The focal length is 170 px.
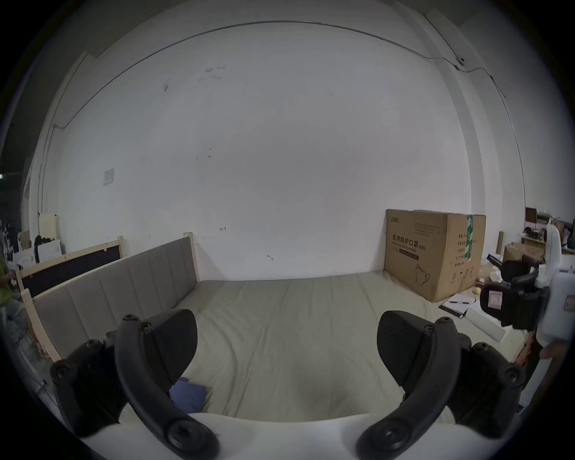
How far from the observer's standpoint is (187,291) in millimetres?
985

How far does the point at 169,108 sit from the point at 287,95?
1.07m

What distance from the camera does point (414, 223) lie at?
2.915 ft

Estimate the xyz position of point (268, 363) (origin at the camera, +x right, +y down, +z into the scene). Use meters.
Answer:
(-0.066, 0.459, 0.469)

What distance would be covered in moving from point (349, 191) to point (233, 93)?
122.4 cm

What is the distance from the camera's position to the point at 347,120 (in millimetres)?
1093

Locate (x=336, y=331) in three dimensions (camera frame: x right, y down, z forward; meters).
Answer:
(0.205, 0.426, 0.617)

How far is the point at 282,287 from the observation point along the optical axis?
3.589 ft

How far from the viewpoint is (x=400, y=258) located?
3.404 ft

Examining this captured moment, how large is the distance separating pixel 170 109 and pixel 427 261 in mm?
2275

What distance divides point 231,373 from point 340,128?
5.044 ft

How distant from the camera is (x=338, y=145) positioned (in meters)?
1.12

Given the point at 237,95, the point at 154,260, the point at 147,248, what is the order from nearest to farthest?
the point at 154,260 < the point at 237,95 < the point at 147,248

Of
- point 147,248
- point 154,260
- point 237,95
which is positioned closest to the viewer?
point 154,260

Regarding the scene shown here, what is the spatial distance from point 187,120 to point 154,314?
1.41m

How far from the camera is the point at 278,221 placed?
119.3 centimetres

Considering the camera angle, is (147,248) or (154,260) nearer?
(154,260)

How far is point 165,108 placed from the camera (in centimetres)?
102.2

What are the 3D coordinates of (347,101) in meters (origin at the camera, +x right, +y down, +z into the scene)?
(0.484, -1.053, 1.065)

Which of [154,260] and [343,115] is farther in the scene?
[343,115]

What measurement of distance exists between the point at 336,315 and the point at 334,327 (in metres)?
0.09

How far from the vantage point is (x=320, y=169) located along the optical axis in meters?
1.15

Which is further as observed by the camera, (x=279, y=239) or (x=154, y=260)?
(x=279, y=239)
